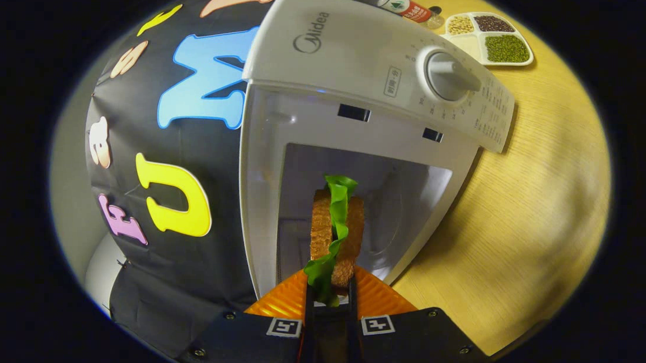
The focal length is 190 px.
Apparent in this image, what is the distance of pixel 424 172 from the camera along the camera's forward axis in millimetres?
211

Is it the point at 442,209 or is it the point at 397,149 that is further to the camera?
the point at 442,209

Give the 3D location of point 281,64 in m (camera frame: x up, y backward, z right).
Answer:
(0.069, -0.077, -0.022)

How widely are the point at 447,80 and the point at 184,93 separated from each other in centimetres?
54.1

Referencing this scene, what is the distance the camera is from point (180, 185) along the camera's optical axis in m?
0.431

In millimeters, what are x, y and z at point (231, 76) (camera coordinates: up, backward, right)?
(289, -341, -219)

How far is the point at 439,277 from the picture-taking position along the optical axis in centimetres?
20.3

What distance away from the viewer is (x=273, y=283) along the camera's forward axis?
196 millimetres

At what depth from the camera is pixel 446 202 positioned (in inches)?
7.55

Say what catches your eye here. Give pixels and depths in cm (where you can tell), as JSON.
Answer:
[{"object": "white divided dish", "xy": [488, 29]}, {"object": "counter", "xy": [532, 208]}, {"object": "sandwich", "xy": [335, 238], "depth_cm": 12.0}, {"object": "microwave oven", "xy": [361, 73], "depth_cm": 8.5}]

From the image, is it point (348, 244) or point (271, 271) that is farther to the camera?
point (271, 271)

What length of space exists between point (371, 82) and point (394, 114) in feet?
0.106

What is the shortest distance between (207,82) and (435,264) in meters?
0.633

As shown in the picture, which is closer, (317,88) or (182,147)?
(317,88)

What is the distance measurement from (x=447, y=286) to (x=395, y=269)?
96 millimetres

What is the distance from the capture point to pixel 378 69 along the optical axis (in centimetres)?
8.4

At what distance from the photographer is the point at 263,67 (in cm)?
7.7

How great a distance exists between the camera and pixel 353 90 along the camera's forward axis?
0.093m
